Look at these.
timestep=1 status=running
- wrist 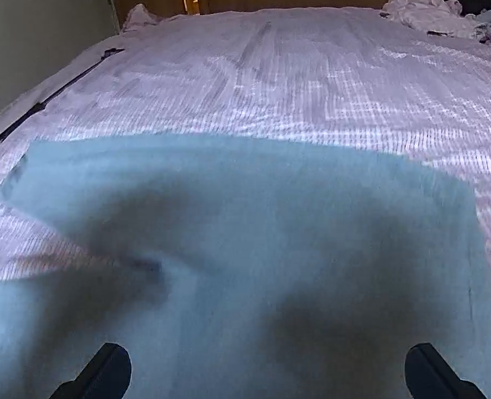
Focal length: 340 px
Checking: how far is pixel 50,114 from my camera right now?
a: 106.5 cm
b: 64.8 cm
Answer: b
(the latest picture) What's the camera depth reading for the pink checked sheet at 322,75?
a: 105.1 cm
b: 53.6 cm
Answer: b
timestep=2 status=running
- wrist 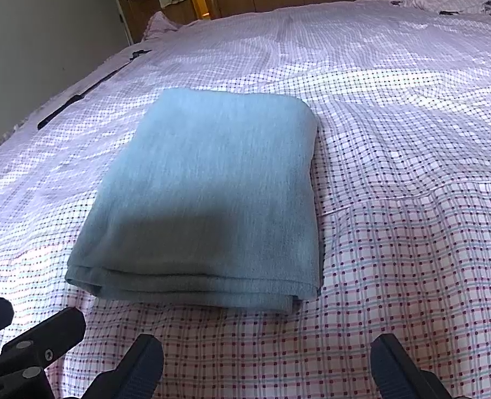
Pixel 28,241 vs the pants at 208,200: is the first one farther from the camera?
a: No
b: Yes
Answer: b
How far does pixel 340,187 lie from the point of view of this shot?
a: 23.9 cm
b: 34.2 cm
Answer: a
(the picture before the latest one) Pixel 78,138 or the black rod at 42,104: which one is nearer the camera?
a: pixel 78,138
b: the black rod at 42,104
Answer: a
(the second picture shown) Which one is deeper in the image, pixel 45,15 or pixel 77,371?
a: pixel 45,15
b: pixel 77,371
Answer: a
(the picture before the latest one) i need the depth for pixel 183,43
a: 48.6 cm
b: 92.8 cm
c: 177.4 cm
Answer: b
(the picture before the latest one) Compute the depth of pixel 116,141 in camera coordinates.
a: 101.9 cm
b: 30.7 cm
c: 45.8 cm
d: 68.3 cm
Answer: c
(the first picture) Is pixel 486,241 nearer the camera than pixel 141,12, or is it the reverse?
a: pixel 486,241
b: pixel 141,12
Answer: a
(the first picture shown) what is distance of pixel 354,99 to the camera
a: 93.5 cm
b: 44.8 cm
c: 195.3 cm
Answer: b
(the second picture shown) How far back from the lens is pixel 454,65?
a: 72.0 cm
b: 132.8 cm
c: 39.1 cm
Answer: c
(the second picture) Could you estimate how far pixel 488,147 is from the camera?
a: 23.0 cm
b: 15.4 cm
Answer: a
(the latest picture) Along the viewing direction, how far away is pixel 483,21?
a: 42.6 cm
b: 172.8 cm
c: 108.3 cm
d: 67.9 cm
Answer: d
